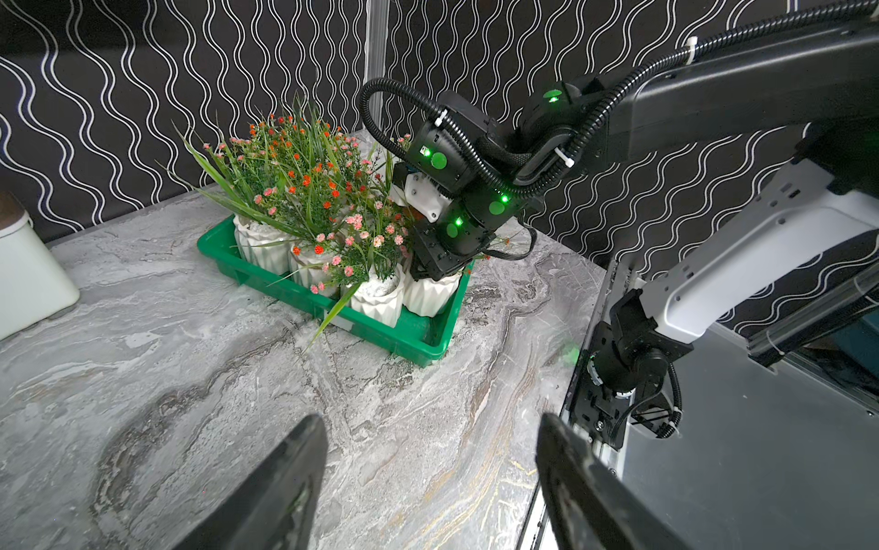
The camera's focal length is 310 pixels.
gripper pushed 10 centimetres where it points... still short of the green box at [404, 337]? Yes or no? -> yes
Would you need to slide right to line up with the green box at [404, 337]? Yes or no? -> no
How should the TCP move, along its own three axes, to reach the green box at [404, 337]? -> left 3.7 centimetres; down 17.2 centimetres; forward 24.8 centimetres
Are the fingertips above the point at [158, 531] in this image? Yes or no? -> yes
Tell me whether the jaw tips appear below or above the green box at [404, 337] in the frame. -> below
